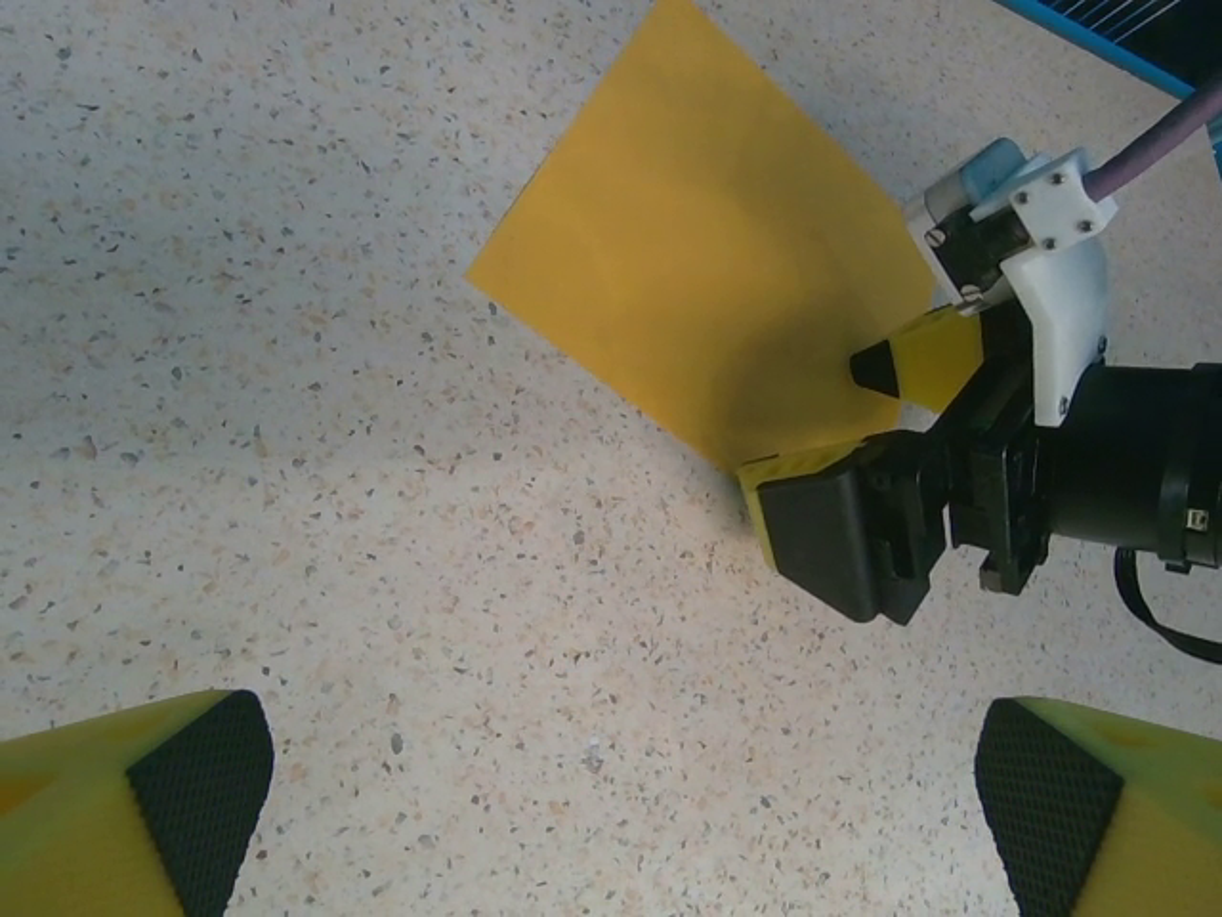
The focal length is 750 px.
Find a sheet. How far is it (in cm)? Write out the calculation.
Location: (697, 249)
Edge pixels: (565, 130), (857, 348)
Size in the image = √((857 - 565)² + (348 - 130)²) = 364 px
True size ≈ 16.3 cm
Distance = focal length × true size / size in the image = 750 × 16.3 / 364 = 33.6 cm
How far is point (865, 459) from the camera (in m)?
0.223
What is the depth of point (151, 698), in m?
0.185
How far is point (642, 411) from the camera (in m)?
0.279
